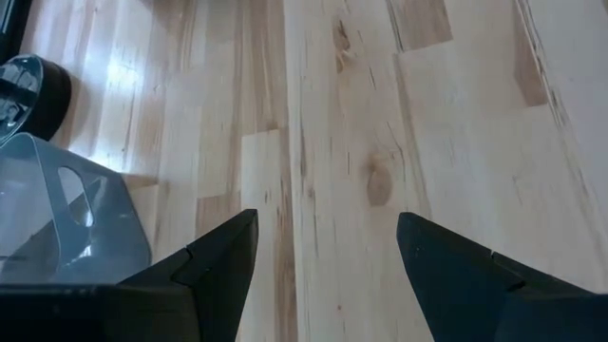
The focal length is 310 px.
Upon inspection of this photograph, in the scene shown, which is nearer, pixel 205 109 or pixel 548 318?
pixel 548 318

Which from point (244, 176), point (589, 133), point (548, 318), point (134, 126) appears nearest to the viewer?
point (548, 318)

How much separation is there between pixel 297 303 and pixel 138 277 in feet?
0.555

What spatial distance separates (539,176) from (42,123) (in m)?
0.476

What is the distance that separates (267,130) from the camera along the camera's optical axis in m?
0.259

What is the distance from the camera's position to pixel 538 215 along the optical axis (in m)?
0.179

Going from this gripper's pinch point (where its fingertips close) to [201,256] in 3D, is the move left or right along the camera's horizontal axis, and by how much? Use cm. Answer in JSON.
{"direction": "left", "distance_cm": 3.4}

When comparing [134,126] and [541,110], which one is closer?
[541,110]

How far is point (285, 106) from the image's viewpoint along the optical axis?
259mm

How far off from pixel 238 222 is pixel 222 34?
272 millimetres

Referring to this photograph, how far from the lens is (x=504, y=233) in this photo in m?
0.182

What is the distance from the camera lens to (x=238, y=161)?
0.261 meters

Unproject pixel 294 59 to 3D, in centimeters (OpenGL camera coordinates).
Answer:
(-1.1, 10.1, -26.9)

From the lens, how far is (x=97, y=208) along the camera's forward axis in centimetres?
25.1

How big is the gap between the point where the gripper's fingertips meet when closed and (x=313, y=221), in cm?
11.7

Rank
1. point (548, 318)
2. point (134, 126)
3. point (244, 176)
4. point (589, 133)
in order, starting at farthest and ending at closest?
point (134, 126) > point (244, 176) > point (589, 133) > point (548, 318)

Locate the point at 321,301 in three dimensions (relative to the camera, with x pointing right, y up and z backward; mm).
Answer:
(10, -86, -208)

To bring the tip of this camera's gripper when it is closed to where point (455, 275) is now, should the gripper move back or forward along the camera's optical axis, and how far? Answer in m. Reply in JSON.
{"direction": "back", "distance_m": 0.035}

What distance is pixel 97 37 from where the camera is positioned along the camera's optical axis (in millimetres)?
382

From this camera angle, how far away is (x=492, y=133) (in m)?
0.199

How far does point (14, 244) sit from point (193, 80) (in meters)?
0.256

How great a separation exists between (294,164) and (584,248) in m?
0.185

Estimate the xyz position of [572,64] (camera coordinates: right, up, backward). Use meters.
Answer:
(0.169, 0.070, -0.193)

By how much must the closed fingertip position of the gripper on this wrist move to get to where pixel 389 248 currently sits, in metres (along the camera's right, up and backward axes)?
(0.044, -0.030, -0.093)

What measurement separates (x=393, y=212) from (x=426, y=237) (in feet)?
0.405

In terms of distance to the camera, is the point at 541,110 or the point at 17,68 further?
the point at 17,68

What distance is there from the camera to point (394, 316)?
0.626 feet
